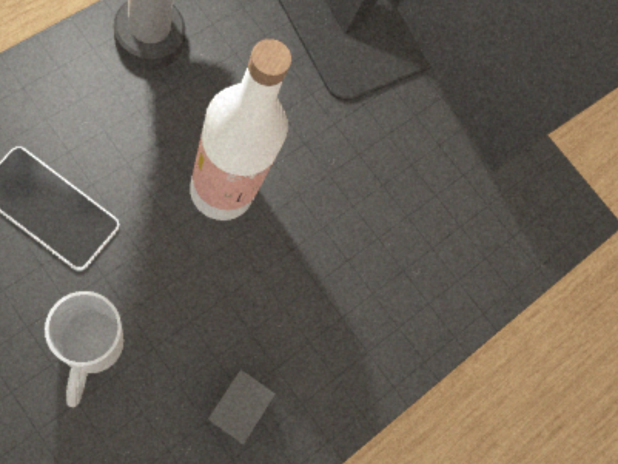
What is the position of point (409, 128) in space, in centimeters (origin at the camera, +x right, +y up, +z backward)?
(12.5, 13.1, -85.2)

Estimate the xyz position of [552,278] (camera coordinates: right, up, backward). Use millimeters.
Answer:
(297, -57, -844)

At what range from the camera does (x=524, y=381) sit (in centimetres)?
153.5

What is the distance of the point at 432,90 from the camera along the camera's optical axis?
34.48 inches

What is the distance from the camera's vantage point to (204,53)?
2.656 feet

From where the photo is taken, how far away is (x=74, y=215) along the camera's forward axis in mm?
707

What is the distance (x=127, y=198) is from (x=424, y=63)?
422mm

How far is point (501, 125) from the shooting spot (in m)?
0.708

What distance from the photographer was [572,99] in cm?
61.3

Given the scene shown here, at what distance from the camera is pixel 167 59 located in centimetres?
77.1

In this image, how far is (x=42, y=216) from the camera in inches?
27.48
